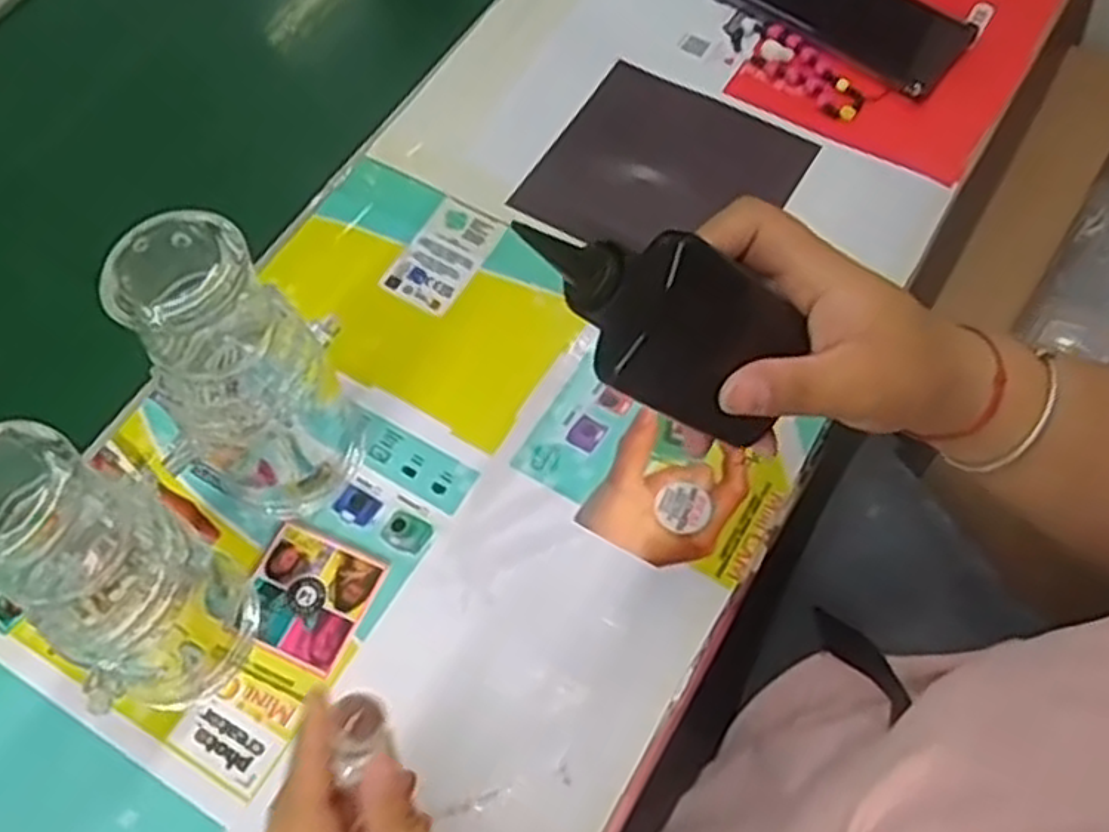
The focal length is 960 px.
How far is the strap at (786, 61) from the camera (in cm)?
63.1
